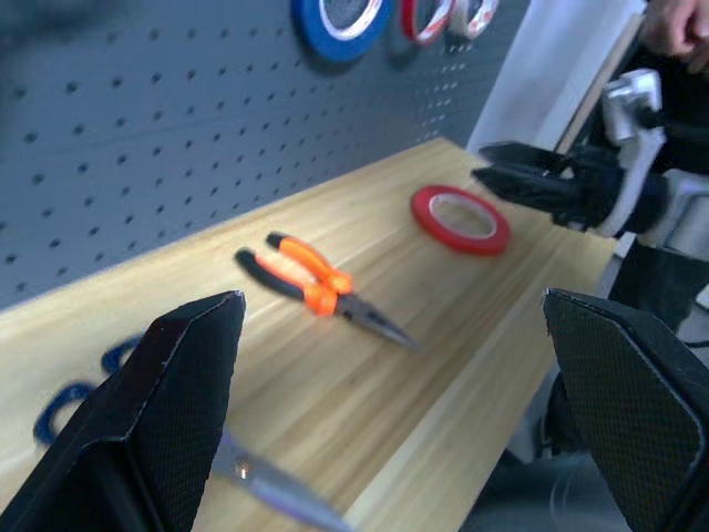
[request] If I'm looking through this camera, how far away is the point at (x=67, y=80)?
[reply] 0.229 meters
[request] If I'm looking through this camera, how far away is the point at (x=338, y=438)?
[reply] 0.277 meters
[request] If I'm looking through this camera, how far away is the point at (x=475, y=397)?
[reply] 0.327 meters
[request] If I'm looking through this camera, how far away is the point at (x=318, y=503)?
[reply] 0.243 meters
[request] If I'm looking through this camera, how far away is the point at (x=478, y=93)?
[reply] 0.690 meters
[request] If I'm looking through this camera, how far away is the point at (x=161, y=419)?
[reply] 0.064 meters
